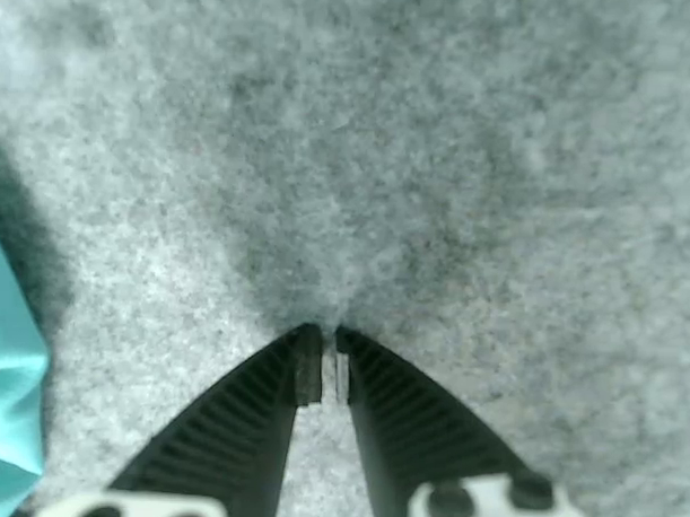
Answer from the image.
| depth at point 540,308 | 14.0 centimetres |
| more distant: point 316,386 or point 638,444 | Point 638,444 |
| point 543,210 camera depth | 13.1 centimetres |
